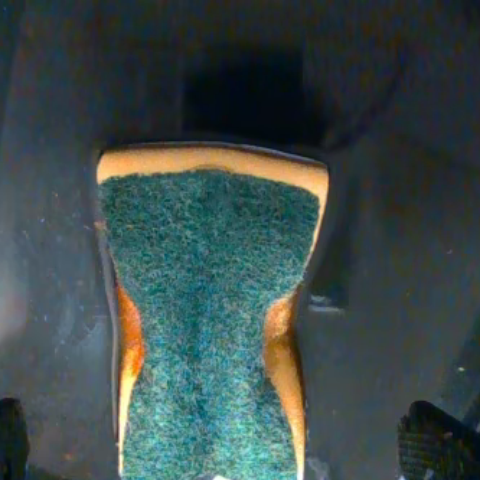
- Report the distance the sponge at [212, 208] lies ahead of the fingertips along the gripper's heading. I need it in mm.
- For the fingertips to be even with the sponge at [212, 208], the arm must advance 32 millimeters.
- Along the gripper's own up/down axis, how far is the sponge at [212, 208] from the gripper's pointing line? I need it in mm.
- From the hand camera's perspective, the sponge at [212, 208] is offset from the gripper centerline by 36 millimeters up.
